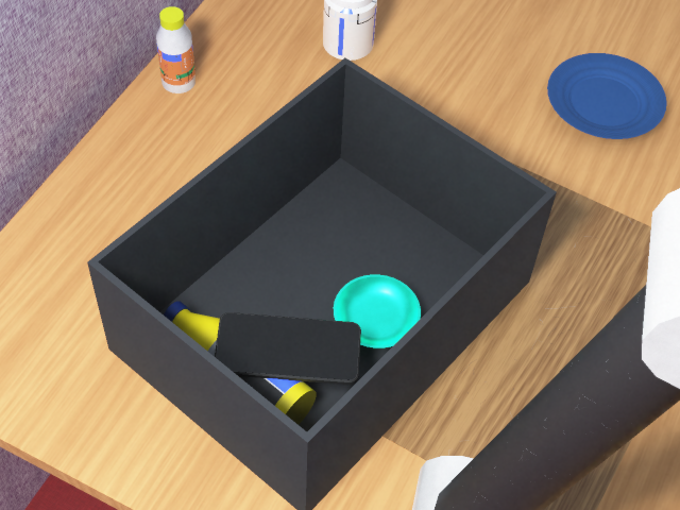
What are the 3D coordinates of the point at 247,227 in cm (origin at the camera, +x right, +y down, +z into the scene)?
(-11.2, -3.3, 135.9)

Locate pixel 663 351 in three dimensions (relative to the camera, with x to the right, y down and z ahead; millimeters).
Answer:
(190, 56, 667)

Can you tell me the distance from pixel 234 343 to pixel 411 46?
582 mm

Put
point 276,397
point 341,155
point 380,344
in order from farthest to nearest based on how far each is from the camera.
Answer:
point 341,155, point 380,344, point 276,397

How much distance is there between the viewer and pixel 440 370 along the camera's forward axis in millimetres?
1262

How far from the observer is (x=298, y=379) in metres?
1.191

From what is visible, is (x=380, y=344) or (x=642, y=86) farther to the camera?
(x=642, y=86)

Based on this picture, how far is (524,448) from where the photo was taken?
855 mm

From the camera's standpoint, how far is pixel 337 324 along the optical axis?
4.022 feet

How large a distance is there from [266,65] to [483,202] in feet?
1.367

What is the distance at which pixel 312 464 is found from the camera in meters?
1.085

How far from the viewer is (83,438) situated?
3.980 ft

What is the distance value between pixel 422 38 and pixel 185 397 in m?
0.667

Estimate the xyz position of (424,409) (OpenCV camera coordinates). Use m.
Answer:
(0.093, 0.170, 1.248)

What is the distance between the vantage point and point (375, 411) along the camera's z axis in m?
1.151

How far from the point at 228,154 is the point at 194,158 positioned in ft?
0.749

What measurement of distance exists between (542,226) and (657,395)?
53.5 centimetres

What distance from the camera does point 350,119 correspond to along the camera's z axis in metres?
1.385

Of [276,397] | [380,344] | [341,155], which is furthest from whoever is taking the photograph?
[341,155]

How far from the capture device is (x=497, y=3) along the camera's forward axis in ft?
5.390

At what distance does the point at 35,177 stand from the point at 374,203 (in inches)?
17.42
